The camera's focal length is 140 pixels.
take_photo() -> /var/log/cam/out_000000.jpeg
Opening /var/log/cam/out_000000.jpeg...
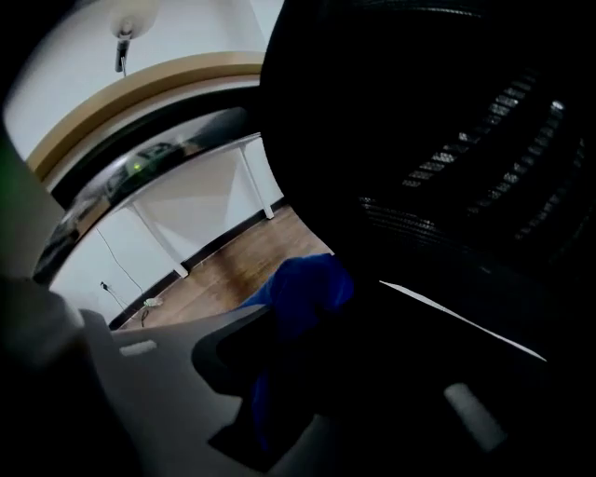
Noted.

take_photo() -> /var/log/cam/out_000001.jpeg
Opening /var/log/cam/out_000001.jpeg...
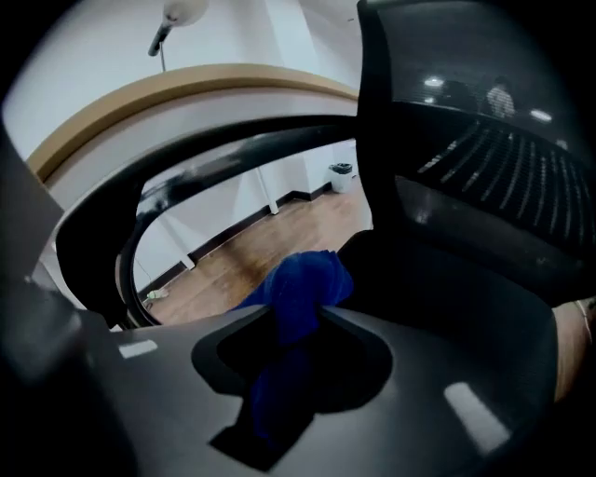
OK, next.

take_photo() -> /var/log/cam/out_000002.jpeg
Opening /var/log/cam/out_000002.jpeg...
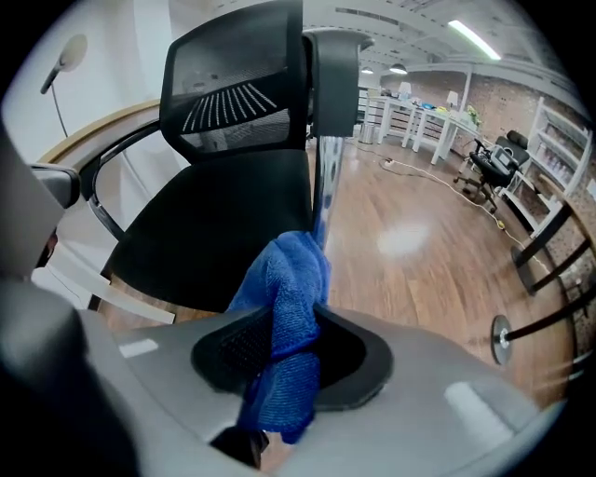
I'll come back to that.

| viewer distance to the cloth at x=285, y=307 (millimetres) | 88 |
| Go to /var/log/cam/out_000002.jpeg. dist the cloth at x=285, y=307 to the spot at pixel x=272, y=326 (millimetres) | 17 |
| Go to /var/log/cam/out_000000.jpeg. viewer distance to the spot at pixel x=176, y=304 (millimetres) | 765 |
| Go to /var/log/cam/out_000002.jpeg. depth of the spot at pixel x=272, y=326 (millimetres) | 86 |
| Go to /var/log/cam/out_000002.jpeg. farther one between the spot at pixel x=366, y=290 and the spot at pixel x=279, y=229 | spot at pixel x=366, y=290 |
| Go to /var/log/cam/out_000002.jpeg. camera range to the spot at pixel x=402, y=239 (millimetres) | 695 |
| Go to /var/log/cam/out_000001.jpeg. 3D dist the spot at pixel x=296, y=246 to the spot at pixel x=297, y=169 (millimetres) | 799 |
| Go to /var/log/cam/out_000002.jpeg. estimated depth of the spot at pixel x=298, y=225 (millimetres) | 218 |
